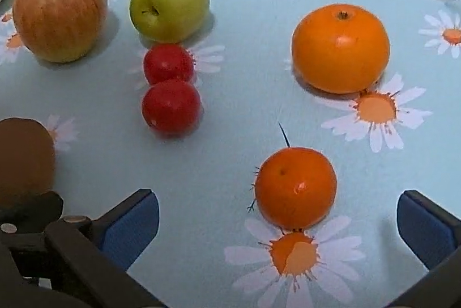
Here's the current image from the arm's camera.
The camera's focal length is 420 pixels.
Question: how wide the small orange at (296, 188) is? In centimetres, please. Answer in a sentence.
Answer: The width across the small orange at (296, 188) works out to 3.5 centimetres.

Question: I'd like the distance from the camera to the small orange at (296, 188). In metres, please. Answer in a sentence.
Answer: The small orange at (296, 188) sits 0.170 metres from the camera.

